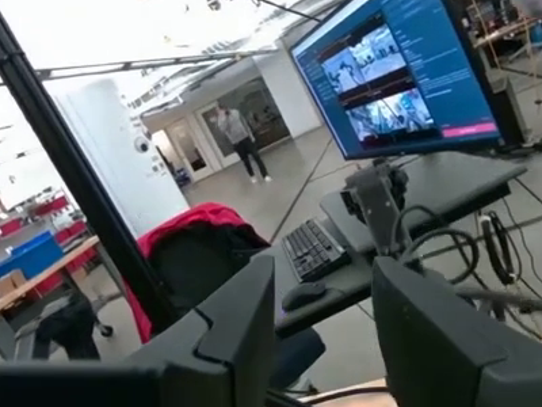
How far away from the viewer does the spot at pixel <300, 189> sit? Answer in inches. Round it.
Roughly 210 in.
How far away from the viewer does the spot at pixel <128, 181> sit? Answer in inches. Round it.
Roughly 170 in.
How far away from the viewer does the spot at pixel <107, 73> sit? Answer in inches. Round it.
Roughly 177 in.
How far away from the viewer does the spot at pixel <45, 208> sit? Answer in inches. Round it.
Roughly 219 in.
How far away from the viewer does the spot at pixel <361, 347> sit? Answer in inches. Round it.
Roughly 94 in.
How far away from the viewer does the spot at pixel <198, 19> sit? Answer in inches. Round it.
Roughly 210 in.
